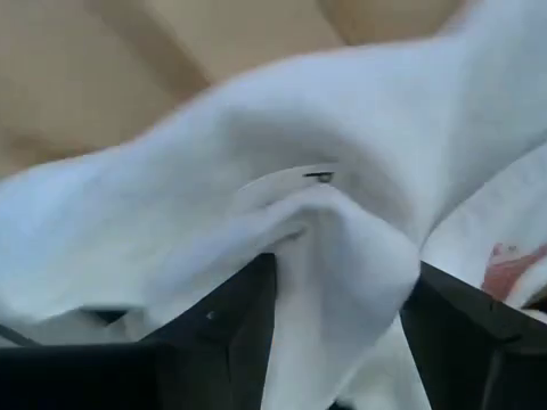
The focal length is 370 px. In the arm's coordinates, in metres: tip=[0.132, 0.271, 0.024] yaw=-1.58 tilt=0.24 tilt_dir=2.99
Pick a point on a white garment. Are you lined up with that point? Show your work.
White garment: at (313, 171)
Where the gripper would land: (344, 269)
Offset right in the picture ~ -0.009 m
Offset up in the picture ~ 0.025 m
Picture right, in the arm's axes = (cos(yaw), sin(yaw)) = (cos(-1.58), sin(-1.58)) = (-0.009, -1.000)
Picture up, in the arm's axes = (-sin(yaw), cos(yaw)) = (1.000, -0.009)
Move = offset right * picture right + offset up * picture up = -0.009 * (-0.009, -1.000) + 0.025 * (1.000, -0.009) = (0.025, 0.009) m
Target = tip + move = (0.132, 0.271) + (0.025, 0.009) = (0.157, 0.280) m
Distance to move = sqrt(0.025**2 + 0.009**2) = 0.027 m
Lined up (within 0.02 m)? 0.027 >= 0.02, so no
